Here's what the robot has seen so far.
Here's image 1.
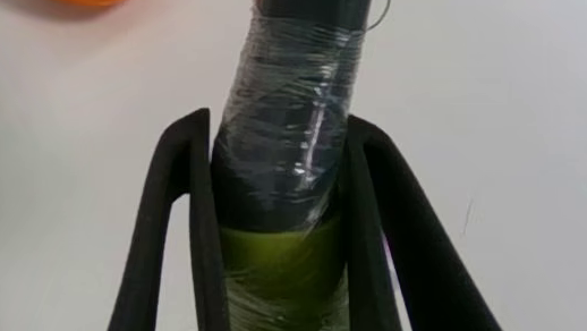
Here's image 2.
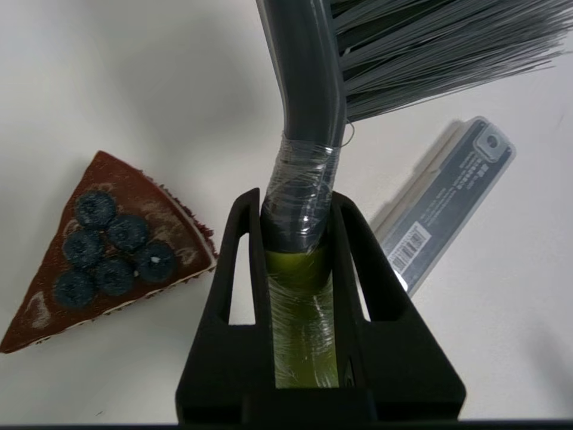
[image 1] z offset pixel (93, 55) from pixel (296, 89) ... 228 millimeters
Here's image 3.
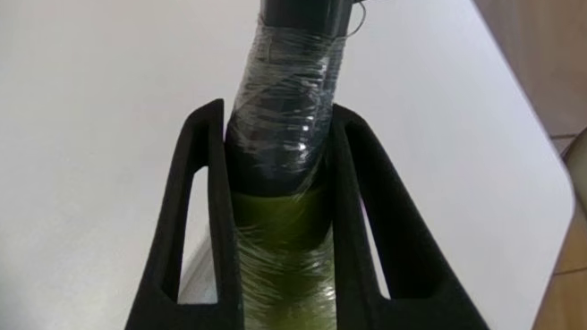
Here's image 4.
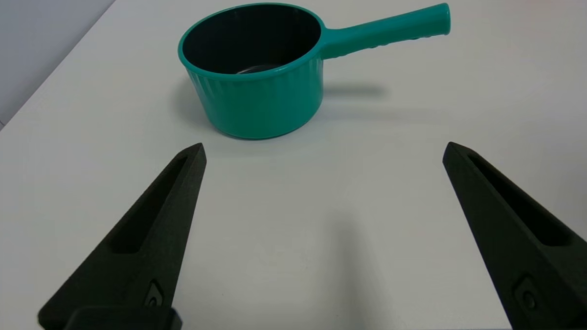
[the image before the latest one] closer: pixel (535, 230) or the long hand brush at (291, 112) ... The long hand brush at (291, 112)
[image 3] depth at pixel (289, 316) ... 114 millimeters
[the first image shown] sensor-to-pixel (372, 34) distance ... 388 millimeters
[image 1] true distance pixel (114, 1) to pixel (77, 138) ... 62 millimeters
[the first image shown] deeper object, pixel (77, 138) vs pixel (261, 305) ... Pixel (77, 138)
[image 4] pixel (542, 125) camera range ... 234 millimeters
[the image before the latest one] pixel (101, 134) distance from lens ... 231 millimeters
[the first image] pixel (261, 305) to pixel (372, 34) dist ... 295 millimeters
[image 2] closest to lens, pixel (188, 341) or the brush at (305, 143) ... The brush at (305, 143)
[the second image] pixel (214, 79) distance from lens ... 224 millimeters
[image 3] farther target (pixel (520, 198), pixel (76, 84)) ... Pixel (520, 198)
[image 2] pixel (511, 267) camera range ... 244 millimeters
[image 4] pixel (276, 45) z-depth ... 301 millimeters
